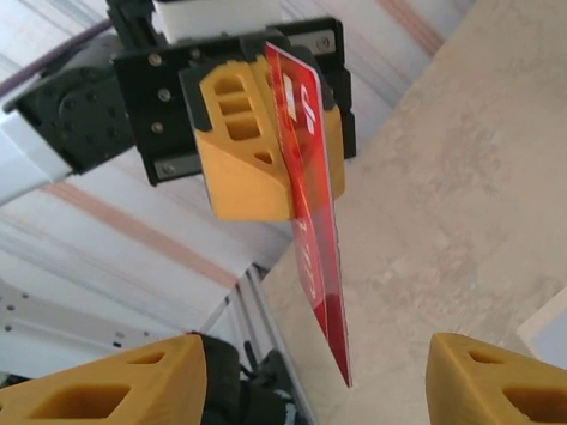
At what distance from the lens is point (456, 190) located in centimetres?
50.7

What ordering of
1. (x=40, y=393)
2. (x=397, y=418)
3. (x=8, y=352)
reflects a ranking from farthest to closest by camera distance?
(x=397, y=418)
(x=8, y=352)
(x=40, y=393)

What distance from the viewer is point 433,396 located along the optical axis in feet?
0.297

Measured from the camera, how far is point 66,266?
749 millimetres

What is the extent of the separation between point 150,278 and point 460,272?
20.41 inches

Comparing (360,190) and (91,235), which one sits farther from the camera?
(91,235)

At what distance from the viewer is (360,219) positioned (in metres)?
0.629

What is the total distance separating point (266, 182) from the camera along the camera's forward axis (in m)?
0.146

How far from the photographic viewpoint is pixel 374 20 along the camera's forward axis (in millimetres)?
711

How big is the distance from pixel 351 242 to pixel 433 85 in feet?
0.832

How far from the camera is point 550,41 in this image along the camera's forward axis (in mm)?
503

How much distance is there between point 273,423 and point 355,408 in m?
0.091

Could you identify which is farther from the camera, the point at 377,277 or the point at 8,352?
the point at 377,277

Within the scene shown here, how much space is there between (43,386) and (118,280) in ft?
2.436

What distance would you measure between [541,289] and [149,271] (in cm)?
59.3

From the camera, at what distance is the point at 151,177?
22.2 cm

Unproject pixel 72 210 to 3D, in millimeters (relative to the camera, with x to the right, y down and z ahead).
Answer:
(-311, -4, 718)

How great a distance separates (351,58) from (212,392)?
52.2 cm

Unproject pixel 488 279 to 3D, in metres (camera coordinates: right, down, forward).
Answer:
(0.184, 0.060, 0.416)

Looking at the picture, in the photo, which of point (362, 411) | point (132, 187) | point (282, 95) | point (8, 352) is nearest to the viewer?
point (282, 95)

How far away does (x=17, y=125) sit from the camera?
0.274 metres

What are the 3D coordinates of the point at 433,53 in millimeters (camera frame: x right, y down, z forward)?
(248, -264, 753)

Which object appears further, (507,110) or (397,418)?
(507,110)
